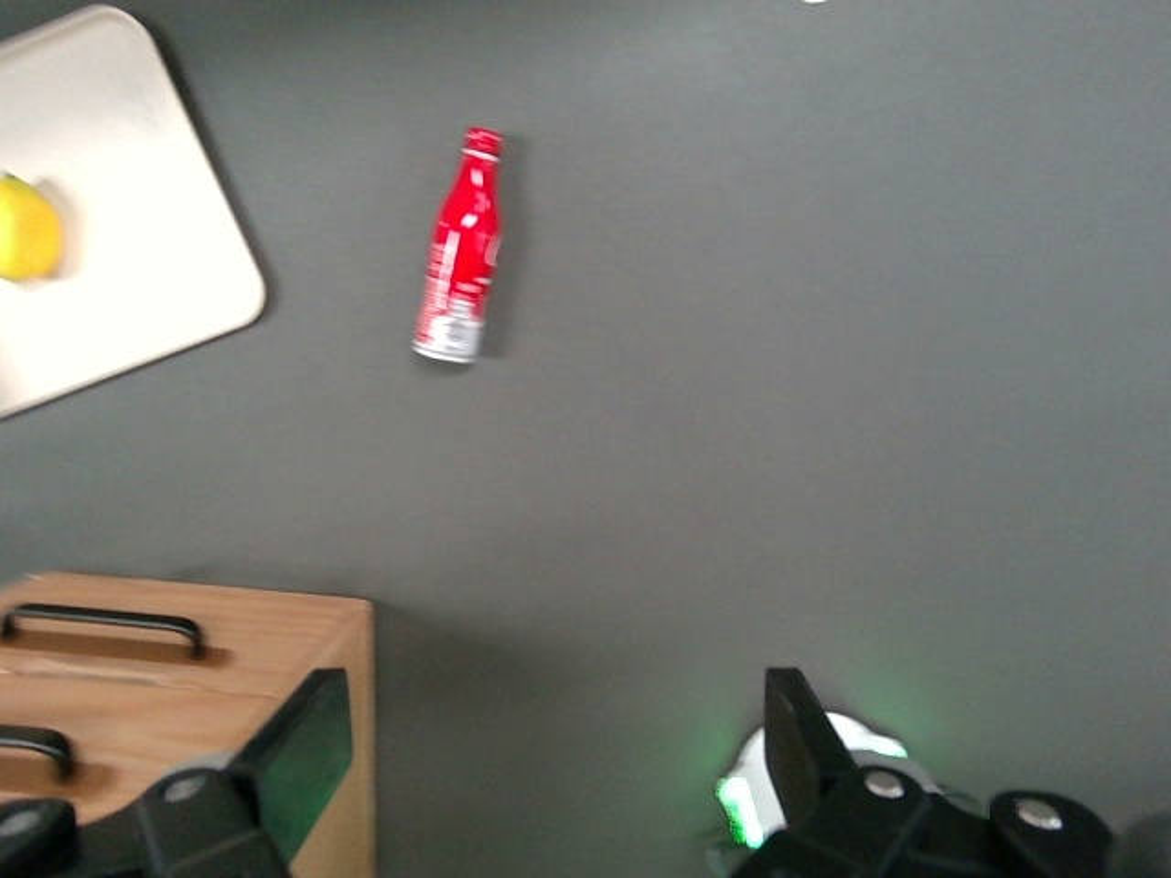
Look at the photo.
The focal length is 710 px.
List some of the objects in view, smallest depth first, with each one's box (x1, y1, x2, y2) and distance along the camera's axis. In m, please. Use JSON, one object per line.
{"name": "wooden drawer cabinet", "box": [0, 573, 375, 878], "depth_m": 0.500}
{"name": "red bottle", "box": [414, 128, 503, 362], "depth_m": 0.565}
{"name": "yellow lemon", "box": [0, 174, 64, 282], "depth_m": 0.577}
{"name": "white tray", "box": [0, 5, 265, 417], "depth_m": 0.612}

